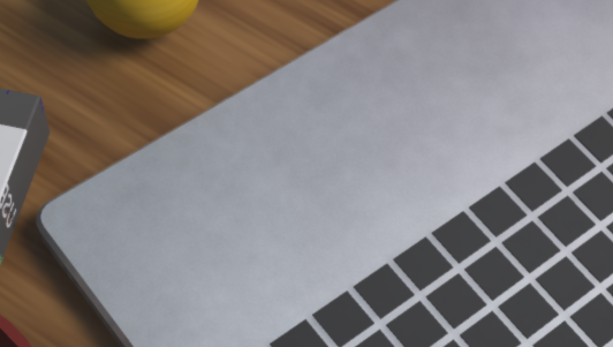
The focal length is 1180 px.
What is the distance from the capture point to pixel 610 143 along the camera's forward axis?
1.542ft

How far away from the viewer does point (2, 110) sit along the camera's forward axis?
0.45 metres

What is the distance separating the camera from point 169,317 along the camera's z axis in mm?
423

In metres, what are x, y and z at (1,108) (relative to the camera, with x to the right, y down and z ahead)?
(-0.113, -0.024, 0.448)

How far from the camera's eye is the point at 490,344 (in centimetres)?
42.2

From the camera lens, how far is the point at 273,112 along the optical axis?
0.47 meters

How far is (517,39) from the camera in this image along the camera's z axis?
49.6cm

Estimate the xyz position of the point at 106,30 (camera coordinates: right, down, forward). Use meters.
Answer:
(-0.084, -0.060, 0.503)

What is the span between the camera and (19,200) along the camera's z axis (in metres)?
0.45

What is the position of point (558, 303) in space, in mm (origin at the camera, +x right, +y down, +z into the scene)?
(93, 48, 433)

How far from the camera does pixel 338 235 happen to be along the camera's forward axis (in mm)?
444

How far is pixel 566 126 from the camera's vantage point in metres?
0.47
